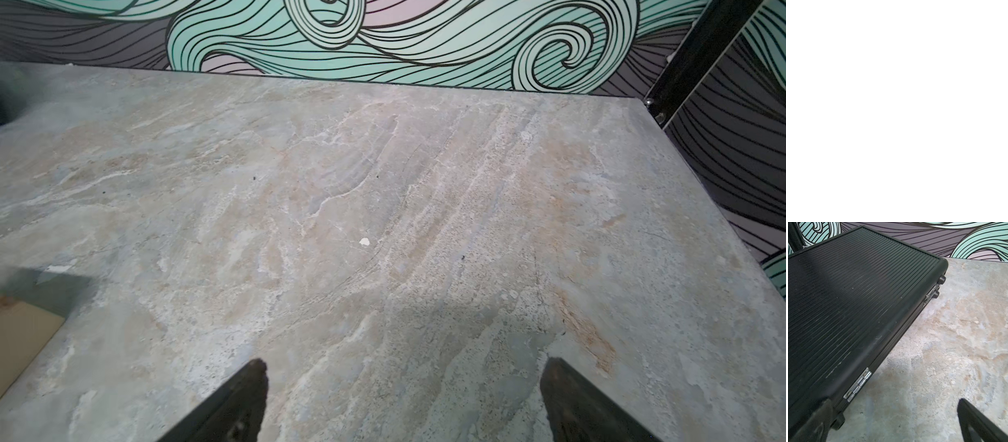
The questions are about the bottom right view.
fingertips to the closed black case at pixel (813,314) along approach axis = 8 cm
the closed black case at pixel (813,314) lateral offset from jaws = 9 cm left
